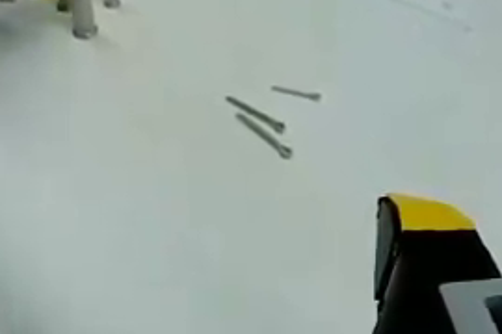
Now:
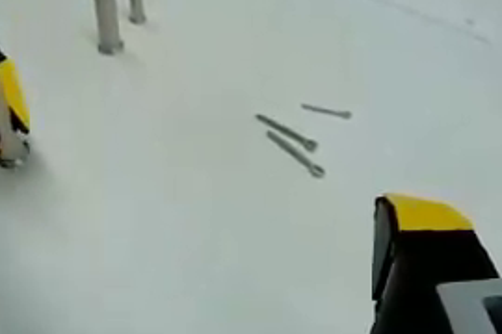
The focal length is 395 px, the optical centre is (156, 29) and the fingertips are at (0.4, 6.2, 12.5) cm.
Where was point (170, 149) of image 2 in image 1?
[142, 132]
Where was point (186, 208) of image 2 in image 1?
[158, 190]
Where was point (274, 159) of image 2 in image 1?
[245, 142]
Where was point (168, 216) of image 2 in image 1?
[140, 198]
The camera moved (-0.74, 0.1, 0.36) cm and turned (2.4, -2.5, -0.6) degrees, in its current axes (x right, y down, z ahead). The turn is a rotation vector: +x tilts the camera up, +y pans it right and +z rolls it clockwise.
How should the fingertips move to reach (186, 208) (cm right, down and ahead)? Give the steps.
Match in image 1: (158, 190)
Lens distortion: too large to triangulate
Depth: about 22.4 cm
Right of the camera: about 1.9 cm
Down from the camera: about 11.0 cm
From the fingertips = (right, down, depth) - fingertips = (1.9, 11.0, 22.4) - (0.4, 6.2, 12.5) = (1.5, 4.8, 9.9) cm
Between the fingers? no
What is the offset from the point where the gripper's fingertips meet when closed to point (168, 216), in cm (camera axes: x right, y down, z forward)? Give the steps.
Match in image 1: (140, 198)
Lens distortion: too large to triangulate
Depth: about 21.9 cm
Right of the camera: about 0.7 cm
Down from the camera: about 11.3 cm
From the fingertips = (right, down, depth) - fingertips = (0.7, 11.3, 21.9) - (0.4, 6.2, 12.5) = (0.3, 5.1, 9.4) cm
Between the fingers? no
